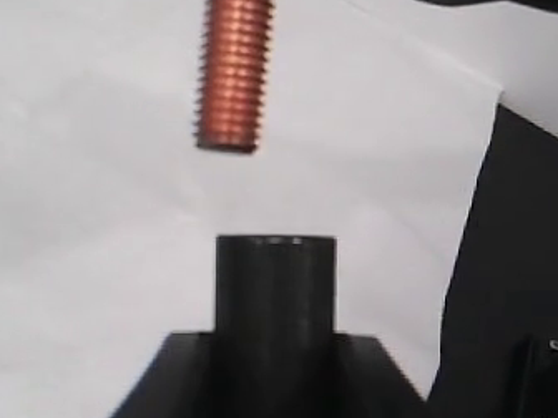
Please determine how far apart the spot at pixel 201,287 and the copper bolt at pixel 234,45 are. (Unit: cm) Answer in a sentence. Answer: The direct distance between the spot at pixel 201,287 and the copper bolt at pixel 234,45 works out to 37.3 centimetres.
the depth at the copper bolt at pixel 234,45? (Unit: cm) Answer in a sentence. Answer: The distance from the camera to the copper bolt at pixel 234,45 is 11.6 centimetres.
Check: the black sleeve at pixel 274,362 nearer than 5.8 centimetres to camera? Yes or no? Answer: no
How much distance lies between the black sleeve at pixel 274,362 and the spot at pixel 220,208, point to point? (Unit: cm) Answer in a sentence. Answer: Measured in 3D, the distance from the black sleeve at pixel 274,362 to the spot at pixel 220,208 is 42.1 centimetres.
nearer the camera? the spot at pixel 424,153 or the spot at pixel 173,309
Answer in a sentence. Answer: Between the spot at pixel 424,153 and the spot at pixel 173,309, the one closer to the camera is the spot at pixel 173,309.
